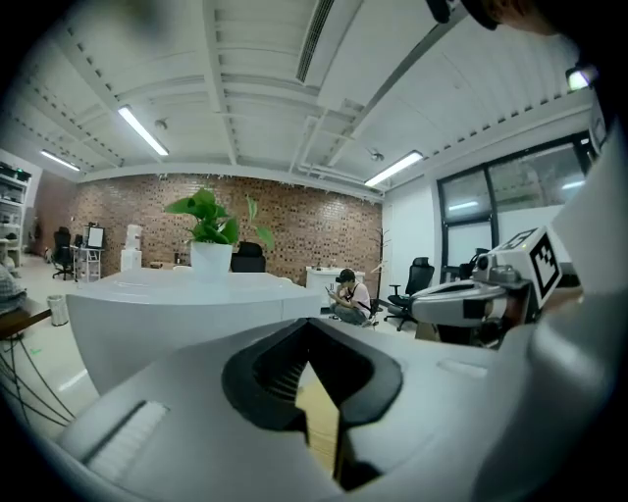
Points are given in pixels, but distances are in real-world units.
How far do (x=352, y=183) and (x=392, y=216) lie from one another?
3.755 ft

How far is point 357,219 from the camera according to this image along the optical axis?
3.21m

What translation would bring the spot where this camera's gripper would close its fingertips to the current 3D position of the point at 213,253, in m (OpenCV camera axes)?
(-0.207, -0.045, 0.162)

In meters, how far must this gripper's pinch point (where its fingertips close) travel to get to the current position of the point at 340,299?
2.02

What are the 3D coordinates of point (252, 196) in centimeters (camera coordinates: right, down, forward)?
(-109.2, -98.4, 258.6)

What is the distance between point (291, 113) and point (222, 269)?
2.25 meters

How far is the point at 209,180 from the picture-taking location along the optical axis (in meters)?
2.35

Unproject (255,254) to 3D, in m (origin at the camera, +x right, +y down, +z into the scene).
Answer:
(-0.654, 0.060, 1.685)

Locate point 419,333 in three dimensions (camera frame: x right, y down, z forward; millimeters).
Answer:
(1200, 943, 1315)

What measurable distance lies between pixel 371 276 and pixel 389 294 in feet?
1.89

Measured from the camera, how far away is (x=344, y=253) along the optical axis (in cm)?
310.0

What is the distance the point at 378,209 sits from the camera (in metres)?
3.38

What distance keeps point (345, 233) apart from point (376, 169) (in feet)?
4.85

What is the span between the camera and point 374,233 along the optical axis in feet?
10.88

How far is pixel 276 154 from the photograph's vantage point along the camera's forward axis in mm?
2497

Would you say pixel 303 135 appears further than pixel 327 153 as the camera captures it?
No

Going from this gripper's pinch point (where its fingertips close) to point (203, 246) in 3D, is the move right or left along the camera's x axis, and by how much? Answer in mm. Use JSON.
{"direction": "left", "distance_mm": 223}

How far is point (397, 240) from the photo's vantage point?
285.6 centimetres

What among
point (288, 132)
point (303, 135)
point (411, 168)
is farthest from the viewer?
point (411, 168)

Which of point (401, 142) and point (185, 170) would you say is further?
point (185, 170)

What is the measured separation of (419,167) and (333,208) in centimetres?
189.3

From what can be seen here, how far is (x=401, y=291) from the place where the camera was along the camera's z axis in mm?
2636

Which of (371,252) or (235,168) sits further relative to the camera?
(371,252)

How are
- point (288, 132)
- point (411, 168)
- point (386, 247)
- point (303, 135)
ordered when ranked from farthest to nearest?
point (386, 247), point (411, 168), point (288, 132), point (303, 135)

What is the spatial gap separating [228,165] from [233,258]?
7.033 ft

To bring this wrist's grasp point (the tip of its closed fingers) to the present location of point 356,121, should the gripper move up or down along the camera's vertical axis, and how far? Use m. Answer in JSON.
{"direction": "up", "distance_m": 1.718}

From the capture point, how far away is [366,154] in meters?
2.27
